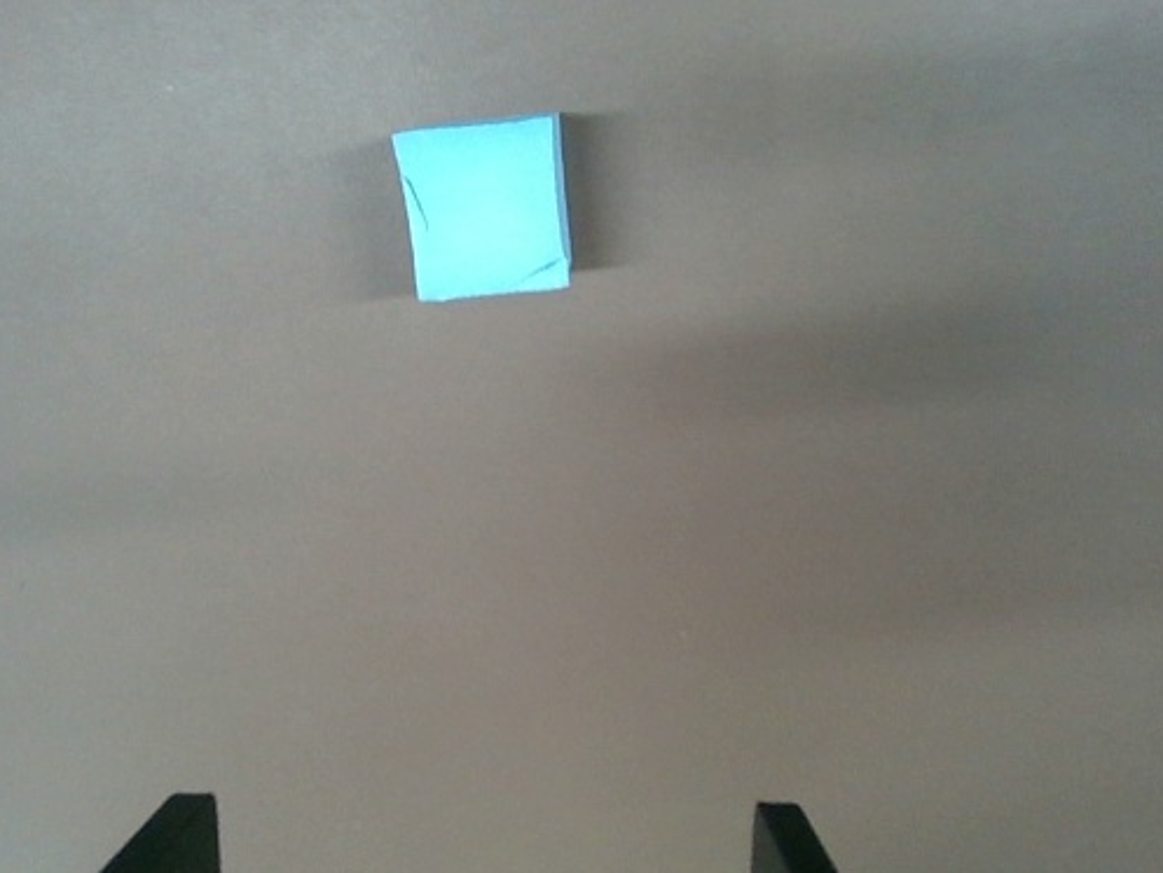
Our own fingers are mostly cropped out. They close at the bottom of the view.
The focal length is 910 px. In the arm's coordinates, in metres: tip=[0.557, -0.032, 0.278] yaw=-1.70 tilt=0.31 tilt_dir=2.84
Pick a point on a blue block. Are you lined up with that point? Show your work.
Blue block: at (480, 183)
Going straight down, the gripper lands at: (552, 411)
Gap right in the image ≈ -0.023 m
Gap up in the image ≈ 0.104 m
Image right, in the arm's axes = (cos(yaw), sin(yaw)) = (cos(-1.70), sin(-1.70)) = (-0.129, -0.992)
Image up, in the arm's axes = (-sin(yaw), cos(yaw)) = (0.992, -0.129)
Move = gap right × image right + gap up × image up = -0.023 × (-0.129, -0.992) + 0.104 × (0.992, -0.129) = (0.106, 0.009) m
Goal = tip + move = (0.557, -0.032) + (0.106, 0.009) = (0.663, -0.023) m
Distance to move = √(0.106² + 0.009²) = 0.106 m
Lined up (within 0.02 m)? 0.106 ≥ 0.02, so no
